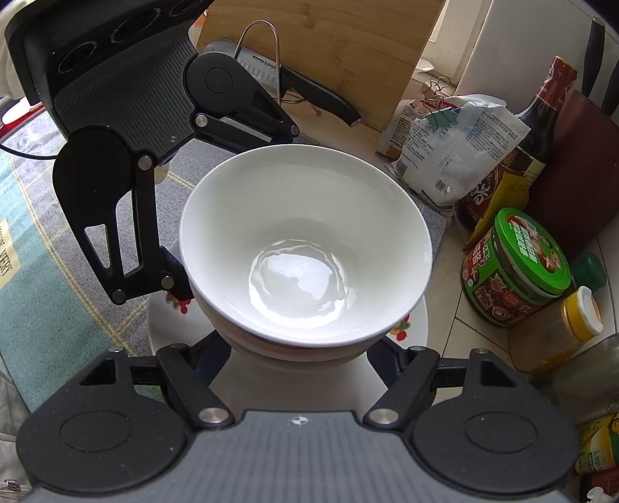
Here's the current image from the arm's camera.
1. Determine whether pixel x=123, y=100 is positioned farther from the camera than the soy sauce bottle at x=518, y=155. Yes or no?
no
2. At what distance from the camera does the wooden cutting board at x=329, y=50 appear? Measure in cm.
Depth: 28.8 centimetres.
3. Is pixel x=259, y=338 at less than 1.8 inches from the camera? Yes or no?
no
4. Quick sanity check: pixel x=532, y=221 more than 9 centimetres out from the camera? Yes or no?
yes
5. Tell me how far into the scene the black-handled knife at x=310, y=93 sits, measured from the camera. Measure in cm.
About 31.2 centimetres.
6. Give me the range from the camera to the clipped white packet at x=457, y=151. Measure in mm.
263 millimetres from the camera.
